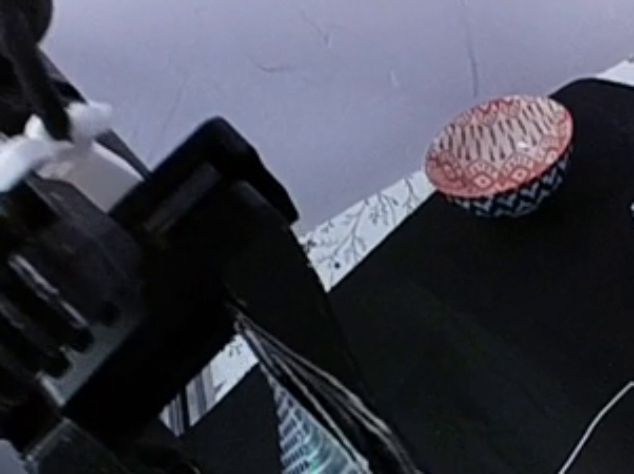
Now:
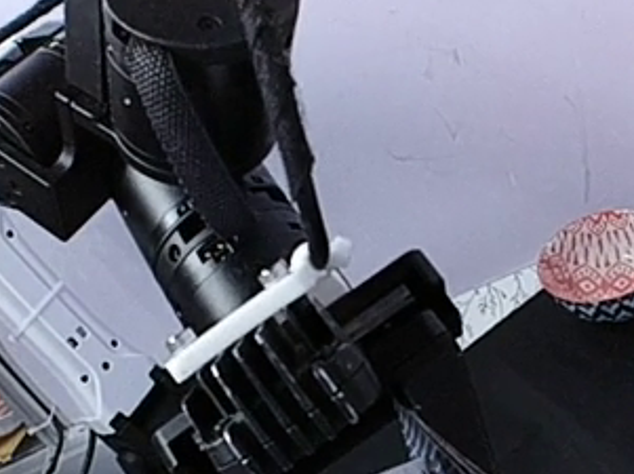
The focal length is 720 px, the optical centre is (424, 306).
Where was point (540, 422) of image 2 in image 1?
[444, 332]
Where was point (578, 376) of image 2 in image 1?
[481, 277]
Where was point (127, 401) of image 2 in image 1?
out of view
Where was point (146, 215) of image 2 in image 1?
out of view
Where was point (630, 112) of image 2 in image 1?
out of view
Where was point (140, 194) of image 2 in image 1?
out of view
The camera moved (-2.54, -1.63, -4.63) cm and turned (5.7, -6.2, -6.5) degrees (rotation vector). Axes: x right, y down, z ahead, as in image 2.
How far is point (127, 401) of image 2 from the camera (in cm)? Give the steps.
Match in image 1: out of view, so can't triangulate
Depth ≈ 47.5 cm
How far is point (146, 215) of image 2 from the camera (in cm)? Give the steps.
Match in image 1: out of view, so can't triangulate
Depth ≈ 23.5 cm
